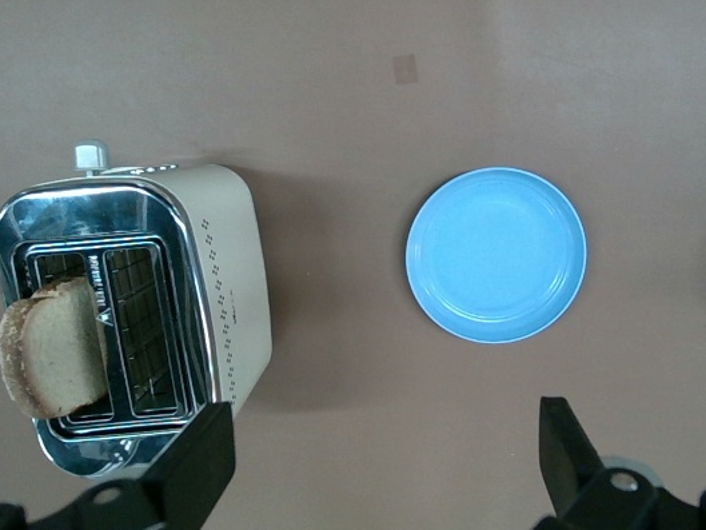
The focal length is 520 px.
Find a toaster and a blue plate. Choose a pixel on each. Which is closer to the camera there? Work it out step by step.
Toaster: at (162, 236), depth ≈ 39.3 cm
Blue plate: at (497, 236), depth ≈ 57.7 cm
Compare the depths: 39.3 < 57.7
Closer to the camera: toaster
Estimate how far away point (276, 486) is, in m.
0.630
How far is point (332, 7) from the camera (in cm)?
54.0
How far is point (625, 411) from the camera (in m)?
0.626
